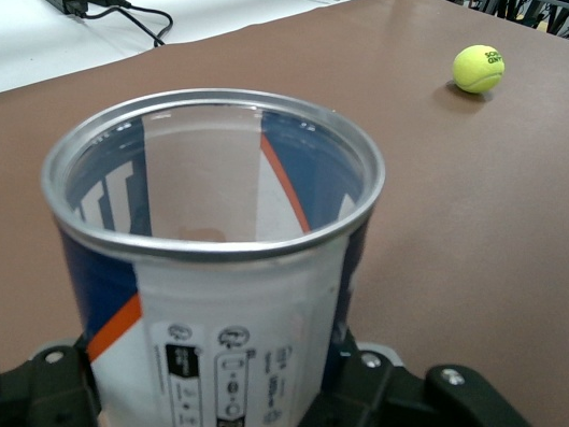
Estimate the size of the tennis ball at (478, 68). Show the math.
Physical size ≈ 6.6 cm
Edge pixels: (478, 45), (478, 93)
Size in pixels = 93 - 45 = 48 px
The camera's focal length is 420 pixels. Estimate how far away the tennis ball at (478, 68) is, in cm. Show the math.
Depth = focal length × physical size / size in pixels = 420 × 6.6 / 48 = 57.8 cm
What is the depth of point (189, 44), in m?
0.649
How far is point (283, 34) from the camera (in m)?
0.711
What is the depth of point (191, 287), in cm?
8.0
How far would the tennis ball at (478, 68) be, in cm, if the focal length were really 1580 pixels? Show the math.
Depth = focal length × physical size / size in pixels = 1580 × 6.6 / 48 = 217.2 cm
